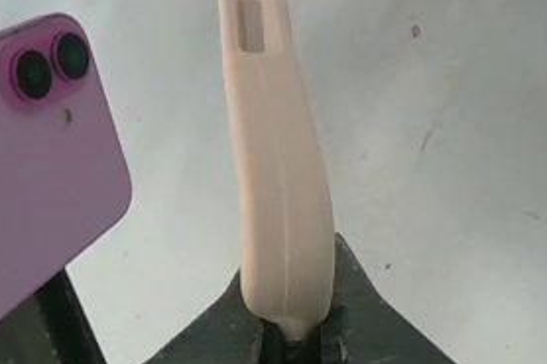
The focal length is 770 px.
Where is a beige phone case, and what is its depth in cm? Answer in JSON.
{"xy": [286, 197], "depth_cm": 10.1}
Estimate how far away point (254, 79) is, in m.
0.117
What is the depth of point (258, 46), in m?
0.125
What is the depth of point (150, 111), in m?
0.391
